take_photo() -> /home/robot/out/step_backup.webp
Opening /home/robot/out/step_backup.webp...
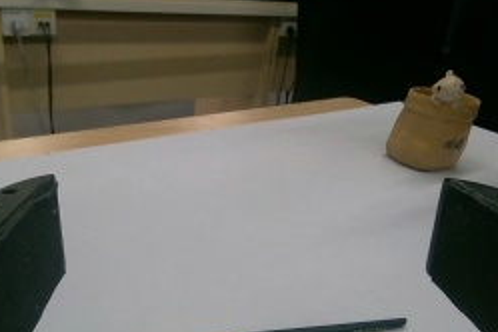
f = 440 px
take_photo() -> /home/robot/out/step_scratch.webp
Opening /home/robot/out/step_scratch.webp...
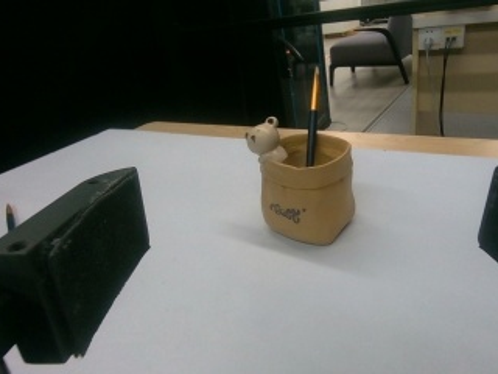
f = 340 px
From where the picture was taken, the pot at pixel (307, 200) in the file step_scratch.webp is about 27.0 centimeters away.
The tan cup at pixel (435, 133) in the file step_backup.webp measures 7.3 centimeters across.
